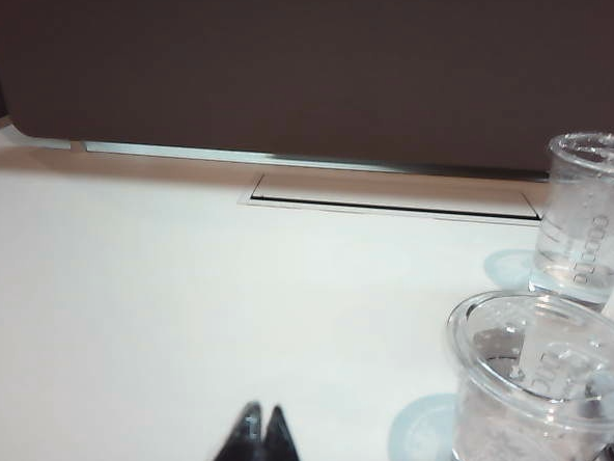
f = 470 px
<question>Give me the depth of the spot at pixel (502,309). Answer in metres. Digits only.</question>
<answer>0.246</answer>
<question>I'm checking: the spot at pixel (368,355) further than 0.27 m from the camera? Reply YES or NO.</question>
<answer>YES</answer>
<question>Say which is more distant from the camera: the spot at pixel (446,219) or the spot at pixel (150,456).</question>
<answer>spot at pixel (446,219)</answer>
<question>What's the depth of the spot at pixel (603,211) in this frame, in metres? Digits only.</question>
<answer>0.367</answer>
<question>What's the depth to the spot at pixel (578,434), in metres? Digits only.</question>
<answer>0.195</answer>
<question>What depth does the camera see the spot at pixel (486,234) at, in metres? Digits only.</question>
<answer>0.569</answer>
